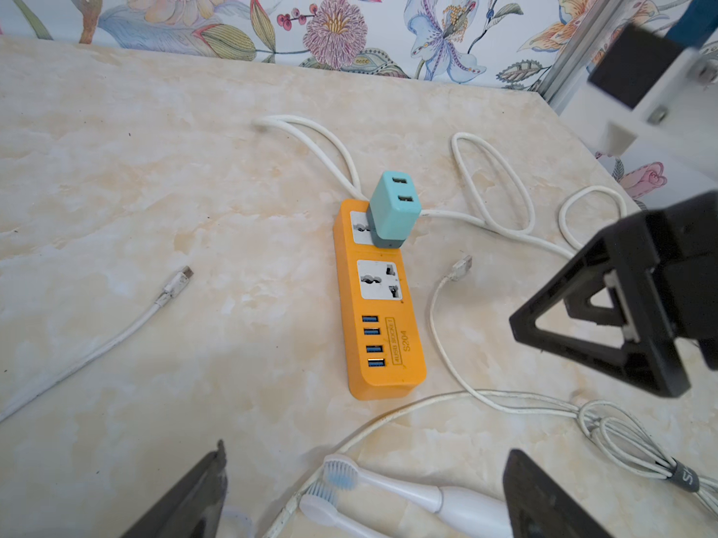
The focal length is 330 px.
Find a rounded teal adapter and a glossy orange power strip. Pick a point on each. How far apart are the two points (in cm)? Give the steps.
Rounded teal adapter: at (394, 212), depth ≈ 24.4 cm
Glossy orange power strip: at (383, 324), depth ≈ 23.8 cm
Difference across the image ≈ 7.8 cm
Depth difference = 24.4 − 23.8 = 0.6 cm
Total distance = √(difference across the image² + depth difference²) = √(7.8² + 0.6²) = 7.8 cm
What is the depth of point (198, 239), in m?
0.265
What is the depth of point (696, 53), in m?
0.131
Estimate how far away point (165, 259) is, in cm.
24.9
